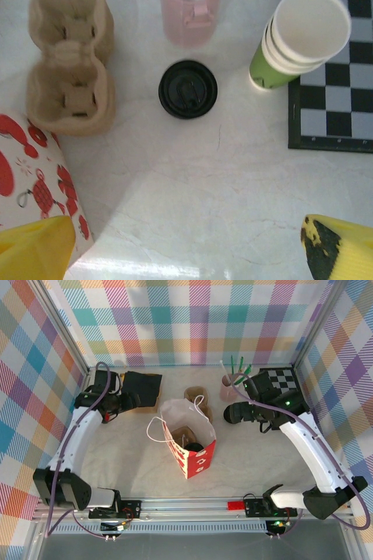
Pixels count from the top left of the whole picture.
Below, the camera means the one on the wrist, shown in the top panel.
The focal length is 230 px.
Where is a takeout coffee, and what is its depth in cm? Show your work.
Location: (188, 89)
Edge pixels: (166, 69), (208, 111)
Size in the image = sqrt((208 - 166)**2 + (111 - 69)**2) = 59 px
True size ~ 8.9 cm
Depth = focal length * true size / size in the image = 230 * 8.9 / 59 = 34.7 cm
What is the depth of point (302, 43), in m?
0.262
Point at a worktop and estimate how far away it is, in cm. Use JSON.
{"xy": [232, 192], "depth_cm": 37.4}
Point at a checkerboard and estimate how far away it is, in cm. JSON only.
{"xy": [332, 111], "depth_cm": 35.4}
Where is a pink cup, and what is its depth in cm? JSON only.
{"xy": [189, 21], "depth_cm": 33.0}
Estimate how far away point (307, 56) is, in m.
0.258
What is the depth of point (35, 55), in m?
0.396
